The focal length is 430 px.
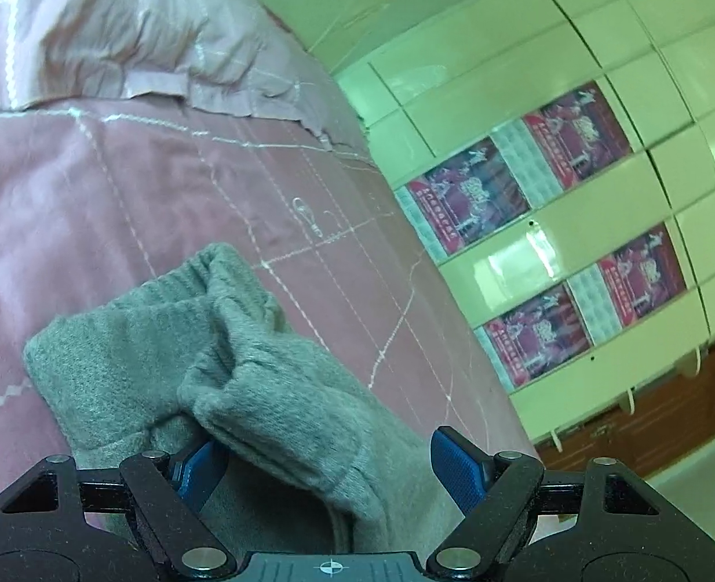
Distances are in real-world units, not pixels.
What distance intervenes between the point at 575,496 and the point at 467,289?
1.988 meters

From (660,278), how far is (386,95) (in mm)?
1611

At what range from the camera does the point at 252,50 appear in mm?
523

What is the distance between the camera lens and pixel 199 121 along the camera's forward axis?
0.383m

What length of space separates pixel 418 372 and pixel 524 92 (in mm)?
1684

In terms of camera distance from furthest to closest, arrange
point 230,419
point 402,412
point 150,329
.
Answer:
point 402,412 → point 150,329 → point 230,419

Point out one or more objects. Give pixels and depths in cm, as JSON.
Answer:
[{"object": "pink quilted bed", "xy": [43, 207], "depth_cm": 16.0}, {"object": "pink pillow", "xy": [112, 27], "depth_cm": 23.4}, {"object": "wooden floor strip", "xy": [651, 422], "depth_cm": 241.8}]

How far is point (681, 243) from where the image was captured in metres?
1.757

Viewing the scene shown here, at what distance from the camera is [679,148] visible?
5.368 feet

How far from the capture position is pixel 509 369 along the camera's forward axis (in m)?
2.077

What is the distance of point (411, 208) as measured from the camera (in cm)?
196.0

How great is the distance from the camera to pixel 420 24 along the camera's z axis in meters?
1.714

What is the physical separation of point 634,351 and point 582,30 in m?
1.620

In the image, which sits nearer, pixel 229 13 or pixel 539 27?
pixel 229 13

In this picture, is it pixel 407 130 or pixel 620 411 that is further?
pixel 620 411

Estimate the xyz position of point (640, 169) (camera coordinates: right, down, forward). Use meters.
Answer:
(1.359, -0.612, 1.716)

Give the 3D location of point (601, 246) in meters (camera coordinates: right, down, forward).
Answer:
(1.165, -0.236, 1.848)

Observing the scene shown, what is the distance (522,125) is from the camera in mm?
1776
